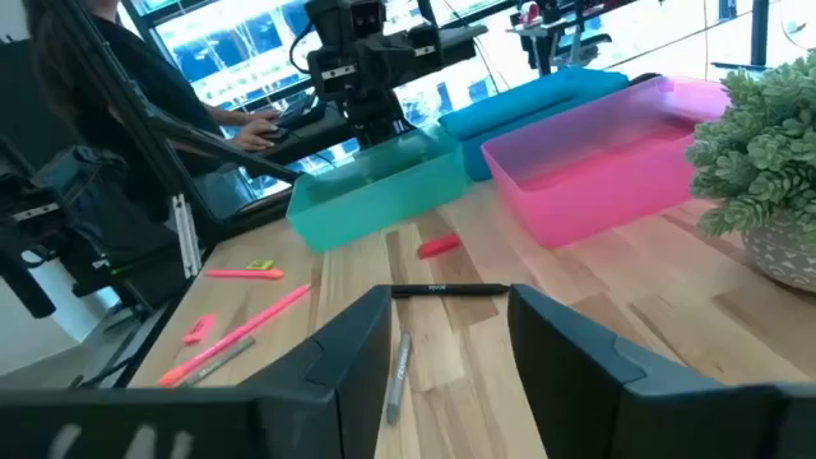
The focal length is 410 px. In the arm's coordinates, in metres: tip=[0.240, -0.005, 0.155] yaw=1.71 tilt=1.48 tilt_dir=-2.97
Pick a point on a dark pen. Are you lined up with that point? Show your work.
Dark pen: at (449, 292)
Going straight down, the gripper lands: below the image
Gap right in the image ≈ -0.035 m
Gap up in the image ≈ 0.242 m
Image right, in the arm's axes = (cos(yaw), sin(yaw)) = (cos(1.71), sin(1.71)) = (-0.139, 0.990)
Image up, in the arm's axes = (-sin(yaw), cos(yaw)) = (-0.990, -0.139)
Move = gap right × image right + gap up × image up = -0.035 × (-0.139, 0.990) + 0.242 × (-0.990, -0.139) = (-0.235, -0.068) m
New position = tip + move = (0.240, -0.005) + (-0.235, -0.068) = (0.005, -0.073) m
Length of the move = √((-0.235)² + (-0.068)²) = 0.245 m
Lined up (within 0.02 m)? 0.245 ≥ 0.02, so no
